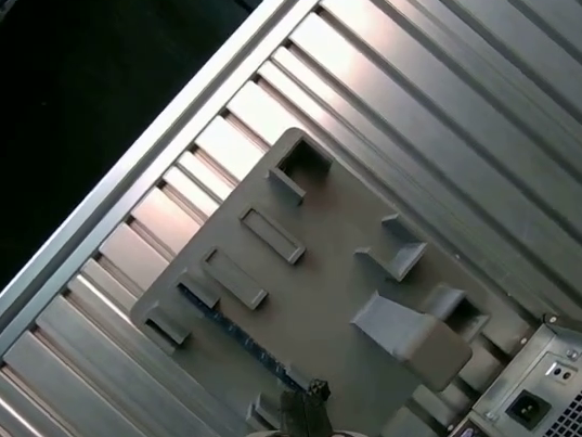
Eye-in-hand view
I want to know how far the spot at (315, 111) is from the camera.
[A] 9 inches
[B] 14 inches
B
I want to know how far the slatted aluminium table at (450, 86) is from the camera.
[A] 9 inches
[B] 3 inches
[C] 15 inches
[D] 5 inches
C
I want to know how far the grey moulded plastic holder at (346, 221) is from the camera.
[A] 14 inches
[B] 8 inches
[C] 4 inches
A
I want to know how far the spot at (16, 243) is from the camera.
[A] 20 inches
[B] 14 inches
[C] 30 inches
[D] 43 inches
D
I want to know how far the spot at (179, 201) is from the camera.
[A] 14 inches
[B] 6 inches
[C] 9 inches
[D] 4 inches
A
